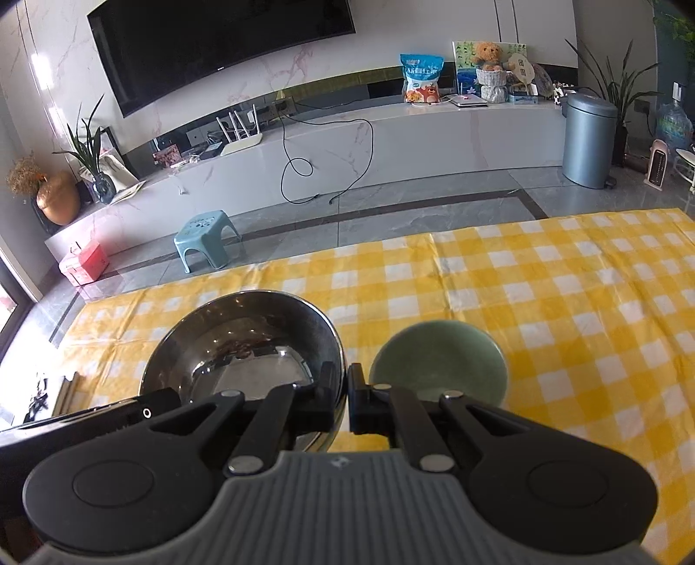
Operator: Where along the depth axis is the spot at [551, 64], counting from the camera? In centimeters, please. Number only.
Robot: 104.9
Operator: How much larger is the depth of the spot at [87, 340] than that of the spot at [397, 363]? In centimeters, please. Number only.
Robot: 16.9
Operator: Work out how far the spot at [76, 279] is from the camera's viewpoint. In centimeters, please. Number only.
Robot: 138.9
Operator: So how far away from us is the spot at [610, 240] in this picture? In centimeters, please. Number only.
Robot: 31.0
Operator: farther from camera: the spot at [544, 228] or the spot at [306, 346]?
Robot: spot at [544, 228]
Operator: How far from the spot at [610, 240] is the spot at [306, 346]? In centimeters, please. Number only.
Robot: 40.3
